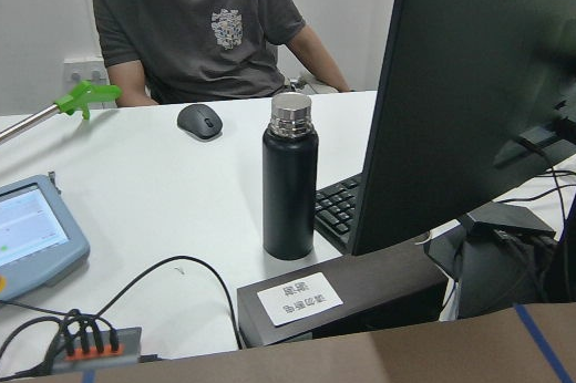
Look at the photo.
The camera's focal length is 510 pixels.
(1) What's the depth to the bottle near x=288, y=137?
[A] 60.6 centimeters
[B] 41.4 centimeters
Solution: A
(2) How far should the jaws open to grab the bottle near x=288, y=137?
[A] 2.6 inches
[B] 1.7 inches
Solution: A
